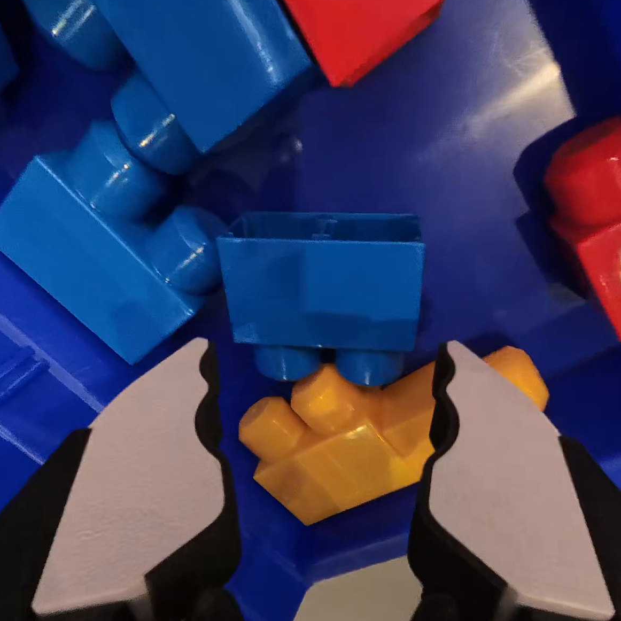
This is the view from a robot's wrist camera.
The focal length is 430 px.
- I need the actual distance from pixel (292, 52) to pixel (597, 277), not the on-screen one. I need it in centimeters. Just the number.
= 10.1
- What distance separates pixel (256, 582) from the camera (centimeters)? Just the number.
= 16.3
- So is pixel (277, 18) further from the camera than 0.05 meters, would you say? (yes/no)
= yes
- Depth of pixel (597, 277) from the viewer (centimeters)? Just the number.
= 12.2
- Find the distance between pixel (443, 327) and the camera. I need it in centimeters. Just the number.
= 17.1
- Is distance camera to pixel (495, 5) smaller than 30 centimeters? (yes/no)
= yes
